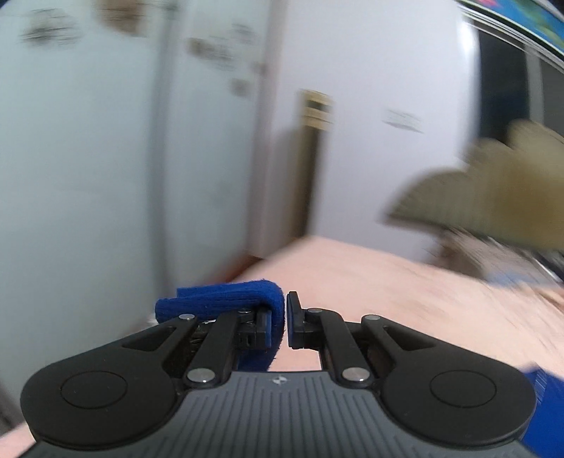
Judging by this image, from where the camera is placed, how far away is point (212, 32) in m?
0.74

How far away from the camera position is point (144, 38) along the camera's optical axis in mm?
510

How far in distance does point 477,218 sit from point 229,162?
1.38 m

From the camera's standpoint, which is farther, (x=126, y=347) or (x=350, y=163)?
(x=350, y=163)

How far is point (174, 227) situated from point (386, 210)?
1092 mm

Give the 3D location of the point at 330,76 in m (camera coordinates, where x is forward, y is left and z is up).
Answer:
(1.264, -0.282, 0.876)

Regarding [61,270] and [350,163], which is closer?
[61,270]

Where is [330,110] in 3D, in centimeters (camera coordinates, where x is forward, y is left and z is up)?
(132.1, -28.2, 67.7)

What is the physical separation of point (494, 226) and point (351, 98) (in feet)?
3.67

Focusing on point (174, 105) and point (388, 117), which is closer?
point (174, 105)

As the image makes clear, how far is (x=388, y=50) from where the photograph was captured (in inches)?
44.45

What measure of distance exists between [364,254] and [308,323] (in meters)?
0.64

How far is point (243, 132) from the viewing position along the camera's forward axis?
4.058 ft

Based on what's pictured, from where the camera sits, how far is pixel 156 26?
526mm

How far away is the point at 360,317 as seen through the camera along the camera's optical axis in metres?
0.42

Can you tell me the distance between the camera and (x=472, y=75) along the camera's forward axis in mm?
1026

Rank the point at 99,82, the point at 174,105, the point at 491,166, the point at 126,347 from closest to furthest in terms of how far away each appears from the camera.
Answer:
the point at 126,347 < the point at 99,82 < the point at 174,105 < the point at 491,166

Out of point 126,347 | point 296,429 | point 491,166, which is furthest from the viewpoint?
point 491,166

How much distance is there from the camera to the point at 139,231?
0.74 meters

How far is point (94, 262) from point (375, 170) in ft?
4.40

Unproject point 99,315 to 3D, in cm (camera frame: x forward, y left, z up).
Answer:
(61.9, 53.0, -24.0)

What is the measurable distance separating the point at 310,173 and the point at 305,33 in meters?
0.89

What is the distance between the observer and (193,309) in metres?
0.11
